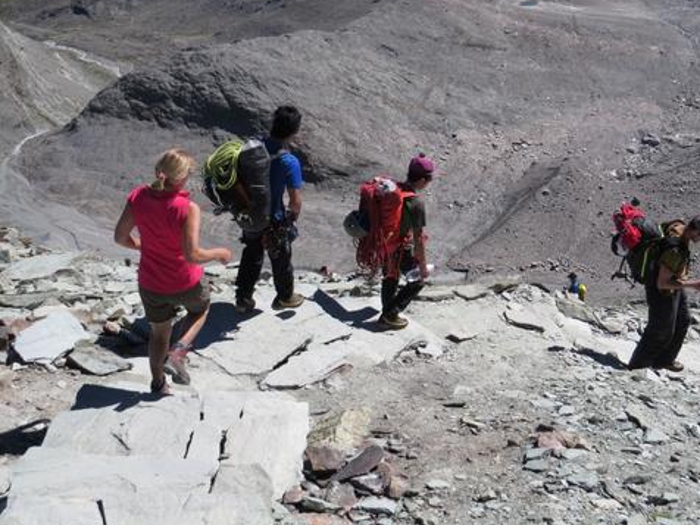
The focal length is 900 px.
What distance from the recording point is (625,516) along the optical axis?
17.2ft

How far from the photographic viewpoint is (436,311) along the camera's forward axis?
9.34m

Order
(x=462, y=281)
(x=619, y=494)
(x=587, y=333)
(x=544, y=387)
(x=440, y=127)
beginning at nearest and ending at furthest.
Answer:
(x=619, y=494), (x=544, y=387), (x=587, y=333), (x=462, y=281), (x=440, y=127)

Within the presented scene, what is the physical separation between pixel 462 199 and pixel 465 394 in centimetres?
1366

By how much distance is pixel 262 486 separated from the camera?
198 inches

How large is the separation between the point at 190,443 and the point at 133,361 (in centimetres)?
186

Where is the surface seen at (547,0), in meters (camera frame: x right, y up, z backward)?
(6.47, 8.56, -29.20)

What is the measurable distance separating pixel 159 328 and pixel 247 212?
5.70 feet

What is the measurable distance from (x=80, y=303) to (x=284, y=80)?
47.8ft

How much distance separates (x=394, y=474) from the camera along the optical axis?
5731 millimetres

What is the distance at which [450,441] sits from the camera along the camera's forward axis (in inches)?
247

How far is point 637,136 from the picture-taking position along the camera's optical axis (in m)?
21.4

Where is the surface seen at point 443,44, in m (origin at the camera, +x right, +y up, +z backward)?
(2.64, 6.16, -25.33)

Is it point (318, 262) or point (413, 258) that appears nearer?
point (413, 258)

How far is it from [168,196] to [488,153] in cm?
1696

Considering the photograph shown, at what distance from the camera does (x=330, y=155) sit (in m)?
21.4

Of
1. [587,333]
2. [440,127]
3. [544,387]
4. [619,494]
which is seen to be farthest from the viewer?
[440,127]

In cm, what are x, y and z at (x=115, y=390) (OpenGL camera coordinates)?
(-161, -88, -621)

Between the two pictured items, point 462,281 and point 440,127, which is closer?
point 462,281

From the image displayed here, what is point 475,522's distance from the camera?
519 cm

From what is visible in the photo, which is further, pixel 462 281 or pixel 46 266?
pixel 462 281

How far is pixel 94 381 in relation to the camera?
22.6ft

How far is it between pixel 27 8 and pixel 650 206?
184 ft
